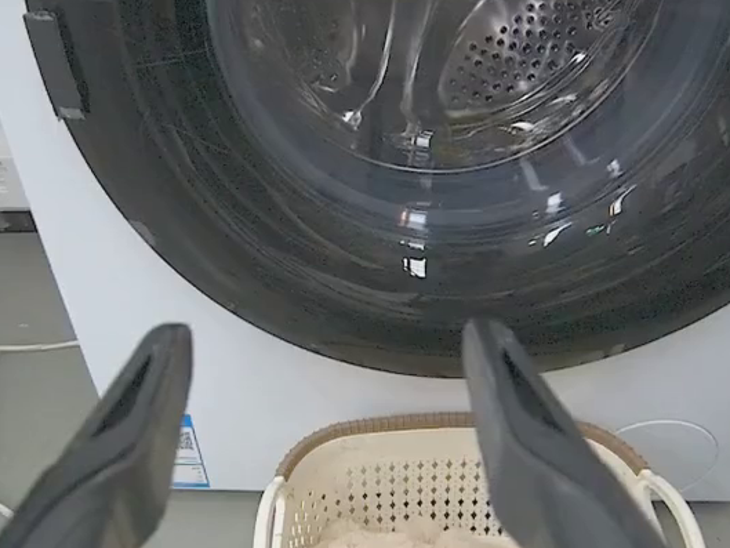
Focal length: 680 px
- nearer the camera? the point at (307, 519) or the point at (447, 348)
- That's the point at (447, 348).
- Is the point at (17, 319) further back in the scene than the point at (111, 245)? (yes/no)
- Yes.
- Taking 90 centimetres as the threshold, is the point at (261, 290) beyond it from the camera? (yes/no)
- No.
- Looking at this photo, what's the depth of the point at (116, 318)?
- Depth: 53.8 centimetres.
